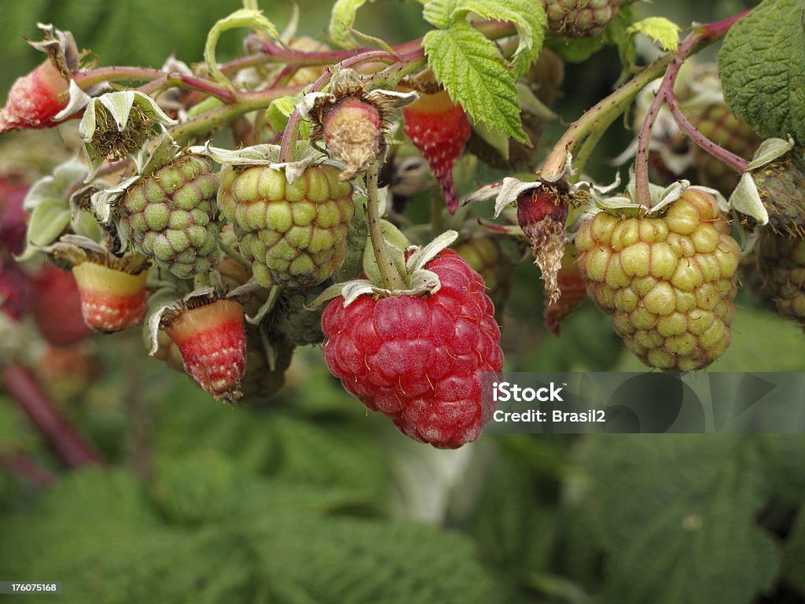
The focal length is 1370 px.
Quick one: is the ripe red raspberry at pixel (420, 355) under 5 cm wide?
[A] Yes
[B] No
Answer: A
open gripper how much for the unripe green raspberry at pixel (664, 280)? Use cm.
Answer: 1.8 cm
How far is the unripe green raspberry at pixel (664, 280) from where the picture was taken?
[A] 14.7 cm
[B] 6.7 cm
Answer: A
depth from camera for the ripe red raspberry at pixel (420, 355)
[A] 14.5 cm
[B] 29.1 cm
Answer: A
